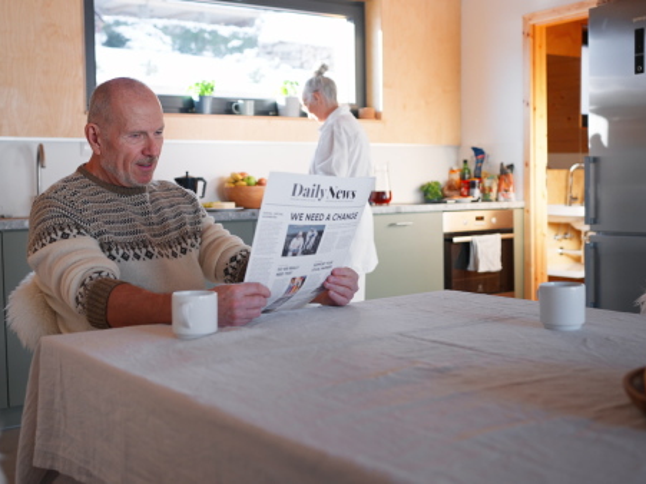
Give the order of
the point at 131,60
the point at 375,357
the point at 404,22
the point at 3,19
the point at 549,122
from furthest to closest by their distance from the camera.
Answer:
the point at 549,122
the point at 404,22
the point at 131,60
the point at 3,19
the point at 375,357

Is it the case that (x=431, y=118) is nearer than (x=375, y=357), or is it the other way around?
(x=375, y=357)

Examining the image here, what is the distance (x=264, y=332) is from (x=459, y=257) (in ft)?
11.5

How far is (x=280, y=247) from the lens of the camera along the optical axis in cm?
152

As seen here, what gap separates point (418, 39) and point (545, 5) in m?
0.79

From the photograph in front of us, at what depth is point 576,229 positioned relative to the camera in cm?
592

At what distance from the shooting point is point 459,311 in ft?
5.49

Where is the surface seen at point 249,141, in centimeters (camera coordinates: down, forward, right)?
(-56, 439, -40)

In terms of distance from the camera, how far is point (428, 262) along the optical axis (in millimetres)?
4695

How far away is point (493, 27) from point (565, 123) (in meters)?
1.53

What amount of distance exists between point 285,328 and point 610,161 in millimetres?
3006

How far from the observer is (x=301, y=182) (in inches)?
58.7

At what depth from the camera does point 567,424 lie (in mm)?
866

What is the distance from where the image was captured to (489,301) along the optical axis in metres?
1.81

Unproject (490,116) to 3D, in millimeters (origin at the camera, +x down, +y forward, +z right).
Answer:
(-823, 5235, 1100)

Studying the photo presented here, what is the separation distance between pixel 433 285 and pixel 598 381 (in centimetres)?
368

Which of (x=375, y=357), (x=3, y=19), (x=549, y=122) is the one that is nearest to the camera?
(x=375, y=357)

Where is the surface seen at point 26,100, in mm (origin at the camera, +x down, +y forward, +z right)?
(-649, 3631, -1365)

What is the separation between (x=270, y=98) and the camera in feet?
15.5

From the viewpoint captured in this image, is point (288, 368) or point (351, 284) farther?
point (351, 284)

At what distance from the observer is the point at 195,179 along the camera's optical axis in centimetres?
405

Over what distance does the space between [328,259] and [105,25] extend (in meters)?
2.95

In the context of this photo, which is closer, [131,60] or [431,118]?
[131,60]
